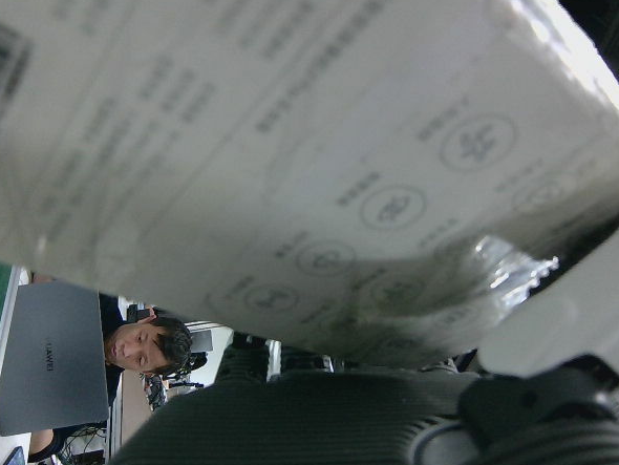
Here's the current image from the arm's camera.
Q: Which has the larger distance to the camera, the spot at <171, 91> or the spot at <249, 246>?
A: spot at <249, 246>
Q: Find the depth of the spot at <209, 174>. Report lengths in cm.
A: 8
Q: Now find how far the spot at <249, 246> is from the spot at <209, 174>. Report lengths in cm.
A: 2
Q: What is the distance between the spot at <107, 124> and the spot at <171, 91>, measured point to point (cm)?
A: 1
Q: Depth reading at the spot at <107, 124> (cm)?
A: 7
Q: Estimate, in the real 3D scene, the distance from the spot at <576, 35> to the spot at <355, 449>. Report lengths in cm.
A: 8
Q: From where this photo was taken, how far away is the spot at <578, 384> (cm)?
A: 8
